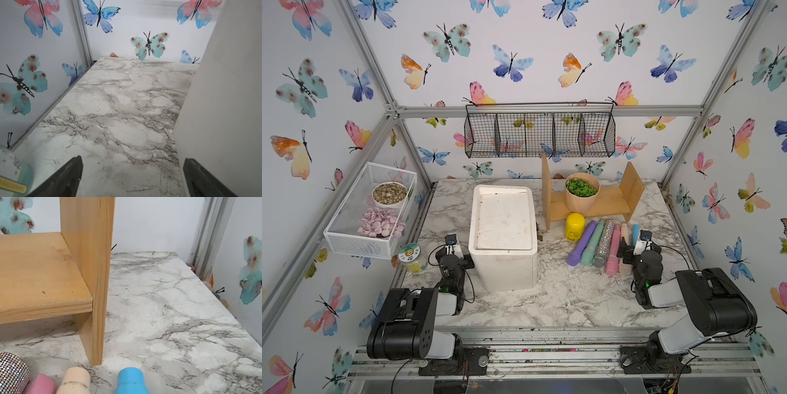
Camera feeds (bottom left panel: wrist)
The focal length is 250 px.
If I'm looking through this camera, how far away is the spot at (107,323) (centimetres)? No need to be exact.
~32 cm
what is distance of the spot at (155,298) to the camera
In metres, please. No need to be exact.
~0.38 m
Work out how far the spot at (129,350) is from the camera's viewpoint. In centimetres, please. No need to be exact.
~28 cm
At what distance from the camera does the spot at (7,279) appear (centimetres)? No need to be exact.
~22 cm
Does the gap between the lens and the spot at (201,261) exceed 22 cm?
Yes
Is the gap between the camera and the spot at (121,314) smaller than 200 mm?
No
